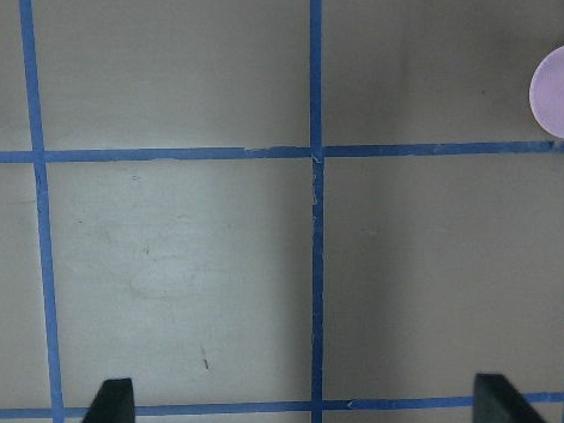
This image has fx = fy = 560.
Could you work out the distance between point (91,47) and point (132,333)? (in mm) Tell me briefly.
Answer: Just about 256 mm.
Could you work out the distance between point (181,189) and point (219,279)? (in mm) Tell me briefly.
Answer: Just about 89 mm.
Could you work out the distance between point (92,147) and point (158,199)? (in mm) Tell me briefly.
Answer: Just about 71 mm.
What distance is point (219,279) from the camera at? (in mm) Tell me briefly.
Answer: Approximately 507 mm.
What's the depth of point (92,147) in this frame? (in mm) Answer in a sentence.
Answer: The camera is 473 mm from point (92,147).
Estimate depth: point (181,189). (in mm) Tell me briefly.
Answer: Roughly 486 mm from the viewpoint.
